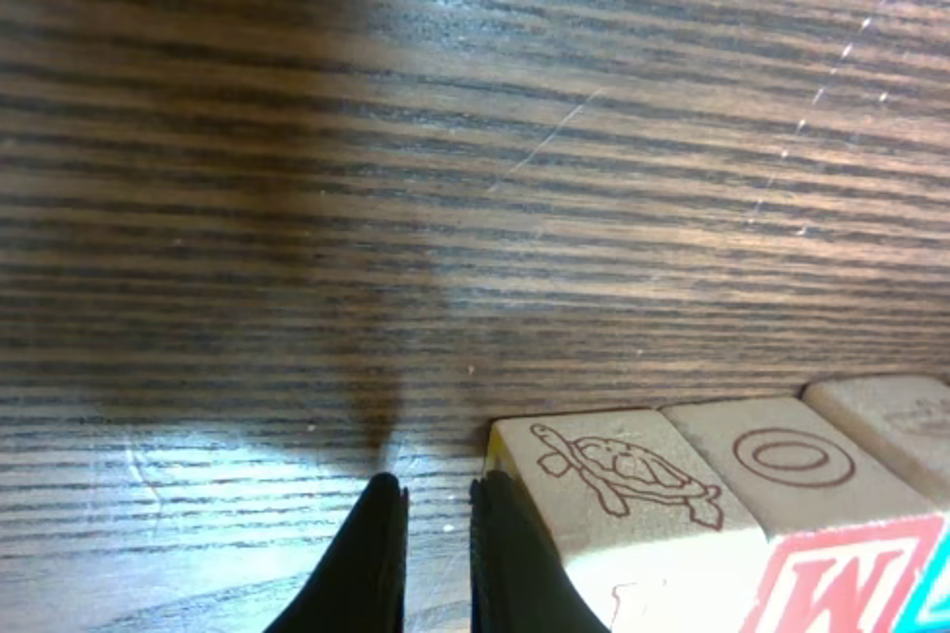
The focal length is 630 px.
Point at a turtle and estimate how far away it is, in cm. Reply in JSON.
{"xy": [626, 470], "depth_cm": 9.3}
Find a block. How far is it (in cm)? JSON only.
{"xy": [655, 534], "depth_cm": 8.3}
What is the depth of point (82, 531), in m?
0.095
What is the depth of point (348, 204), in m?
0.083
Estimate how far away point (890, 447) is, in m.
0.100
